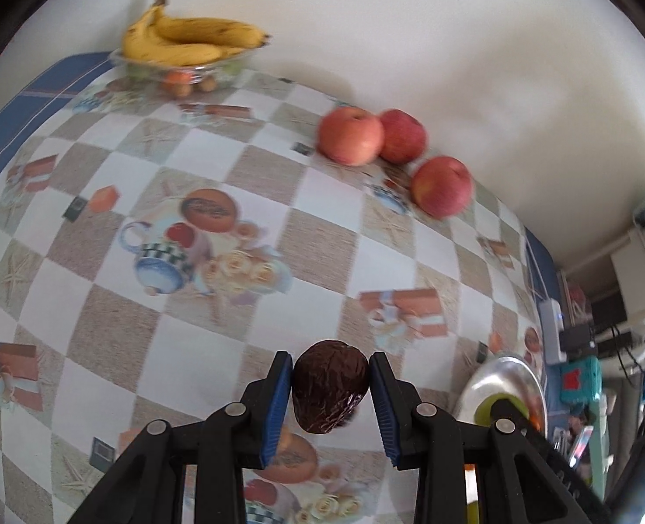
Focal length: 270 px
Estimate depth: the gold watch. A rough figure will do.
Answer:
not in frame
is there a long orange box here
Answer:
no
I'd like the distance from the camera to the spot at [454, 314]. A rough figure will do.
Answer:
0.26 m
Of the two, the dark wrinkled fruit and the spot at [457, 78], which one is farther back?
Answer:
the spot at [457, 78]
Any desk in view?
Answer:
yes
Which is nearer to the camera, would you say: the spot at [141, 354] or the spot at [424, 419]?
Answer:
the spot at [424, 419]
